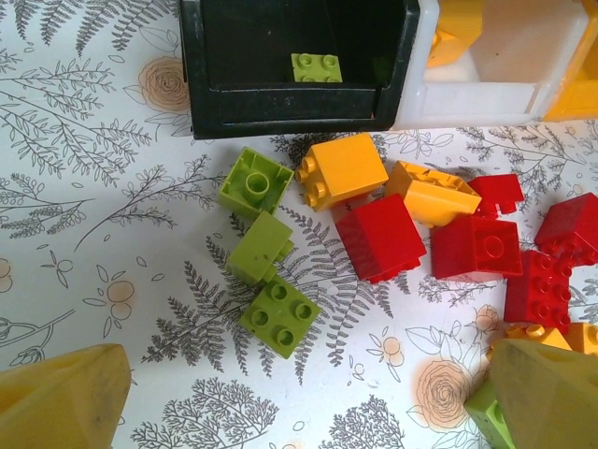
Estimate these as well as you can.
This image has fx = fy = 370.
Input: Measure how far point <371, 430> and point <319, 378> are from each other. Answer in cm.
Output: 4.2 centimetres
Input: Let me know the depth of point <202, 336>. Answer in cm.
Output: 19.3 centimetres
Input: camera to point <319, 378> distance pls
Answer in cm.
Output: 20.3 centimetres
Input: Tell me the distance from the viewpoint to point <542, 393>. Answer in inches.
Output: 2.9 inches
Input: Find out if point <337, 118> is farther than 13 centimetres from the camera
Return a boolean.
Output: True
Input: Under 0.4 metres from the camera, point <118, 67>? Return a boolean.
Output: True
